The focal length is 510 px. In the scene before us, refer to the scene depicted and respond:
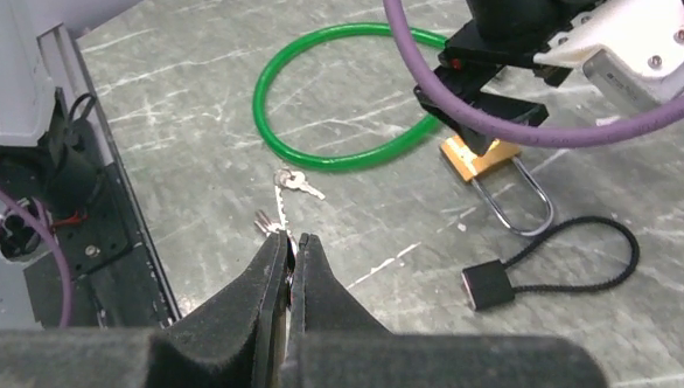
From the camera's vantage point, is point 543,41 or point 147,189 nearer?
point 543,41

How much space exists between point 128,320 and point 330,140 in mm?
259

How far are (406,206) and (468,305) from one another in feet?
0.336

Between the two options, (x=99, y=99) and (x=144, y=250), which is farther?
(x=99, y=99)

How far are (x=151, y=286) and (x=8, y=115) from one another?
7.68 inches

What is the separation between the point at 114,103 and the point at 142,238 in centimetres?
19.8

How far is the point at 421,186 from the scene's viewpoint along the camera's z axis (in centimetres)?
47.2

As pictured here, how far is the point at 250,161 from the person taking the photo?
521 mm

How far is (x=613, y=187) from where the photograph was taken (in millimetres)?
438

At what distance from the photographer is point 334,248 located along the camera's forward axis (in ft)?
1.510

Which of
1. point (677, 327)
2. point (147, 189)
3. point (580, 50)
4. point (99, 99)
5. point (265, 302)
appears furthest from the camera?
point (99, 99)

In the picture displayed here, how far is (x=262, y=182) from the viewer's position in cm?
50.7

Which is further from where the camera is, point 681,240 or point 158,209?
point 158,209

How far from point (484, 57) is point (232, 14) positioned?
15.74 inches

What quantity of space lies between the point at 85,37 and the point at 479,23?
565mm

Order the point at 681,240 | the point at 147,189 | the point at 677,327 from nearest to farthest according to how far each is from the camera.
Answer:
the point at 677,327
the point at 681,240
the point at 147,189

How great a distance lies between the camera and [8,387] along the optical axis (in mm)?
30

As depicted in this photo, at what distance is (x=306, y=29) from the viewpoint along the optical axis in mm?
591

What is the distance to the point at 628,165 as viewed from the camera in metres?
0.445

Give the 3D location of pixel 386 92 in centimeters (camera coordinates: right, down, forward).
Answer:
(4.6, -10.5, 52.6)

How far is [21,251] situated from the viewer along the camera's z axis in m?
0.517

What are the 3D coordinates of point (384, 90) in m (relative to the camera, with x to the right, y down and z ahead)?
(0.043, -0.108, 0.530)

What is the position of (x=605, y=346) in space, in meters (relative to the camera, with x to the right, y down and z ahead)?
(0.193, 0.112, 0.386)
